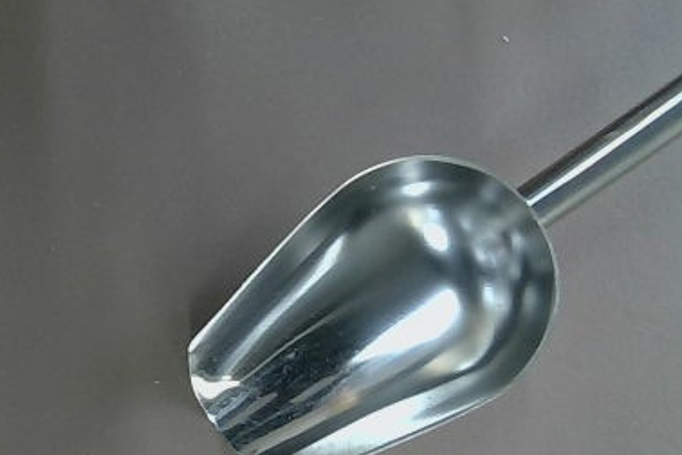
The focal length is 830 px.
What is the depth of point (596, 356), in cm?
34.7
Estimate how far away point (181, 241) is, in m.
0.344
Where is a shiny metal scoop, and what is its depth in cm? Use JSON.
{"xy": [403, 306], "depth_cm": 32.0}
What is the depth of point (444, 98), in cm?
34.4
